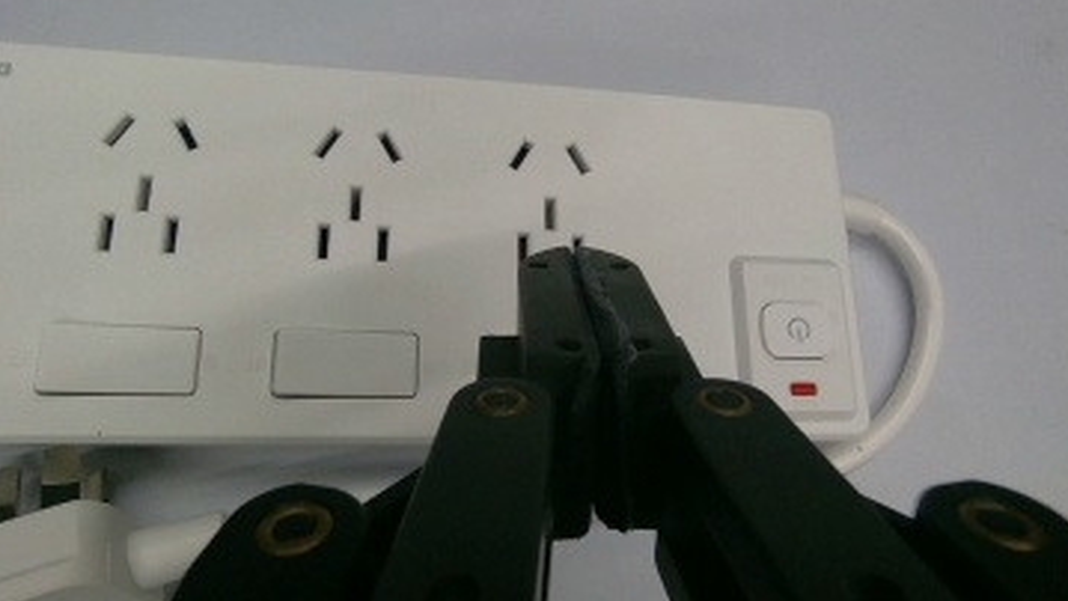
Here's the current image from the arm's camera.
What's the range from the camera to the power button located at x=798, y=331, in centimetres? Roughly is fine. 15 centimetres.
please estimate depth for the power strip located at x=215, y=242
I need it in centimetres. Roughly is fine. 14 centimetres.
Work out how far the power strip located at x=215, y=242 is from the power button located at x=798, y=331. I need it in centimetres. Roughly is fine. 13 centimetres.
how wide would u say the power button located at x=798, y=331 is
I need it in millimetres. 13 millimetres.
